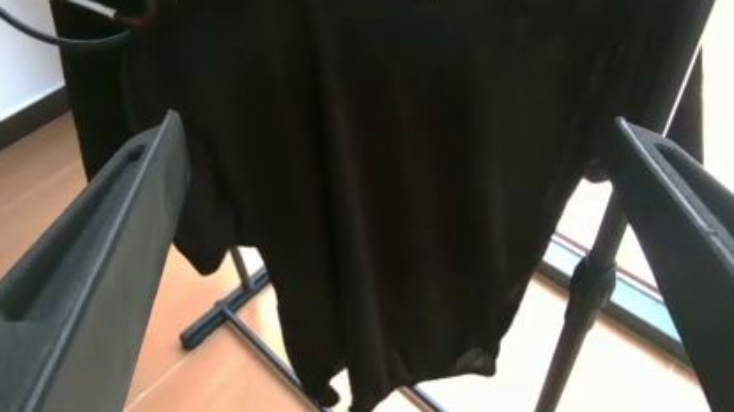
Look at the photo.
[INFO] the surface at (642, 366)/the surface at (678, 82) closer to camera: surface at (678, 82)
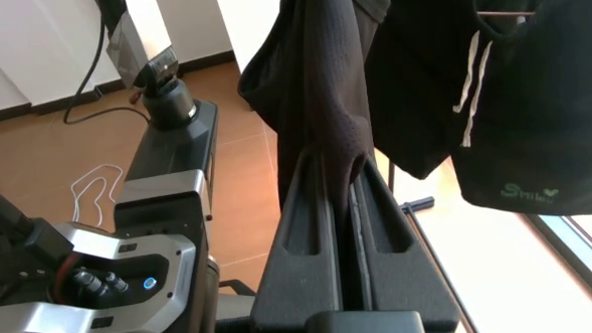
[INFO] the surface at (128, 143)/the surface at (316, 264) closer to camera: surface at (316, 264)
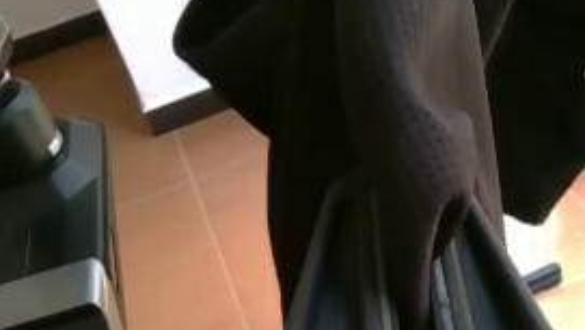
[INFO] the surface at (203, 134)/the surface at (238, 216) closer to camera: surface at (238, 216)
